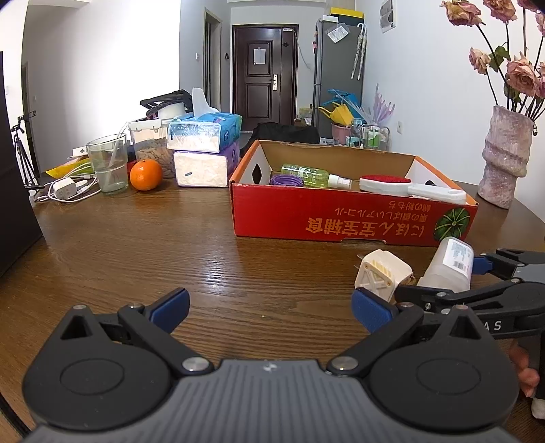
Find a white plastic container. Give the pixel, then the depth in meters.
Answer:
[450, 266], 0.167 meters

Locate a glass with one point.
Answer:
(107, 164)

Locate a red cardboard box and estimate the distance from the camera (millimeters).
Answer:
(351, 223), 291 millimeters

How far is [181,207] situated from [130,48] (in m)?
2.896

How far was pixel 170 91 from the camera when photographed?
228.1 centimetres

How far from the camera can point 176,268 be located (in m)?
0.263

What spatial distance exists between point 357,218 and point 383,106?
217.2cm

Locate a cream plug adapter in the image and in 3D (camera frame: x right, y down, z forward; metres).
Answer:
(382,274), at (0.094, 0.040, 0.200)

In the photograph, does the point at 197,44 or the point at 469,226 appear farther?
the point at 197,44

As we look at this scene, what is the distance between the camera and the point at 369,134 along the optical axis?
1748 mm

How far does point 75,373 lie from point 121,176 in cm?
47.7

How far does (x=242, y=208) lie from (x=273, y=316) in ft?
0.427

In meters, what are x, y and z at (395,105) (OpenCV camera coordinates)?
(0.984, -0.973, 1.690)

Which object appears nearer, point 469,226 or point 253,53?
point 469,226

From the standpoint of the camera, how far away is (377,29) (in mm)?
1775

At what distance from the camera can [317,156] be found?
47.5 centimetres

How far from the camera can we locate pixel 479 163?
80.2 centimetres

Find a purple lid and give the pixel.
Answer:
(287,180)

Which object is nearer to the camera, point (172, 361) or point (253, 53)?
point (172, 361)

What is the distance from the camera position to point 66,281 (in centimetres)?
22.6

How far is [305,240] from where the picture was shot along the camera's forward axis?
0.311 meters

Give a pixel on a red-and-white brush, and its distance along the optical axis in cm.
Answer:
(405, 186), 33.3 cm

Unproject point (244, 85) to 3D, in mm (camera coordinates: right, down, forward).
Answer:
(-489, -2605, 4138)
